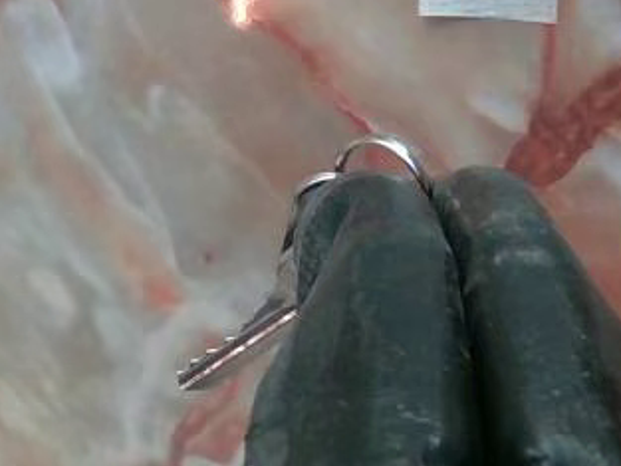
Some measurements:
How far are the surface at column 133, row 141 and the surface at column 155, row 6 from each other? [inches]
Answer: From the surface at column 133, row 141 to the surface at column 155, row 6 it is 1.9in.
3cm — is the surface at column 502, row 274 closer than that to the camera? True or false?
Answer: False
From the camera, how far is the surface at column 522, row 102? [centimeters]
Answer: From the viewpoint of this photo, the surface at column 522, row 102 is 19.2cm away.
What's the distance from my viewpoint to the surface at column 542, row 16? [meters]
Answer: The z-distance from the camera to the surface at column 542, row 16 is 0.180m.
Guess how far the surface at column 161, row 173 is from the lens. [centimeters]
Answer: The z-distance from the camera to the surface at column 161, row 173 is 26.8cm.
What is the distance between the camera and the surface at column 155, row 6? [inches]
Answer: The z-distance from the camera to the surface at column 155, row 6 is 9.4in.
